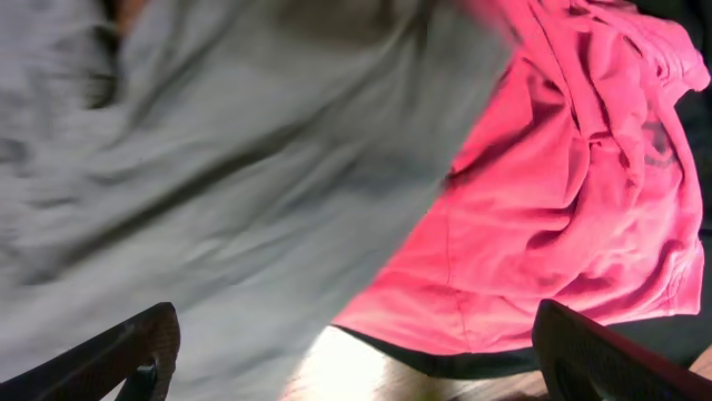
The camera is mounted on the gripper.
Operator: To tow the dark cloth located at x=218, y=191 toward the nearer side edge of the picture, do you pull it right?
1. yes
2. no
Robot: 2
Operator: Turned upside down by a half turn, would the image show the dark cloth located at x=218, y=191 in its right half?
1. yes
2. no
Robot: 1
